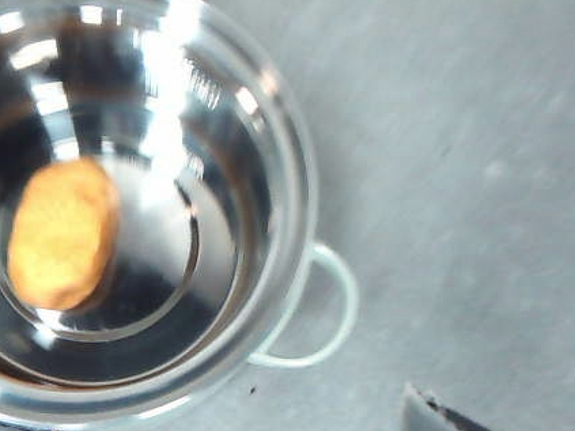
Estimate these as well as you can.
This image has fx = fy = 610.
Prompt: If you want to line up with the orange-brown potato, is it a left or a right move?
Response: left

Prompt: How deep is the orange-brown potato relative to the fingertips, in the gripper's pointing direction? Report lengths in centimetres. Just the number.
Response: 20.1

